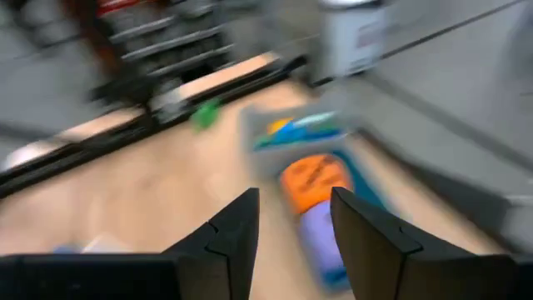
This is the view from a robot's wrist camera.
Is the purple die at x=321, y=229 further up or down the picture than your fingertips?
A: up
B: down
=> B: down
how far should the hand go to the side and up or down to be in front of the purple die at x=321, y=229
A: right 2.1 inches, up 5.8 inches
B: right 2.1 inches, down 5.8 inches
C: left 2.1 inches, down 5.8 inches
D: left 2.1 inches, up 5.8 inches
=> B: right 2.1 inches, down 5.8 inches
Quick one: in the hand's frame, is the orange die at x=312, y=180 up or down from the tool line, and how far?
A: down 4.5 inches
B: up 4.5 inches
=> A: down 4.5 inches
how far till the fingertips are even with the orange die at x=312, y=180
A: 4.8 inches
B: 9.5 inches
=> B: 9.5 inches
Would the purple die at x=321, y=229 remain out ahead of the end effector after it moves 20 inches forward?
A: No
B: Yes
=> A: No
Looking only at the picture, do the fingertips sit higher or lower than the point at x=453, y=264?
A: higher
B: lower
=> A: higher
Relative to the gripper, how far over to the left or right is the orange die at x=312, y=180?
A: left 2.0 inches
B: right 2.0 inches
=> B: right 2.0 inches
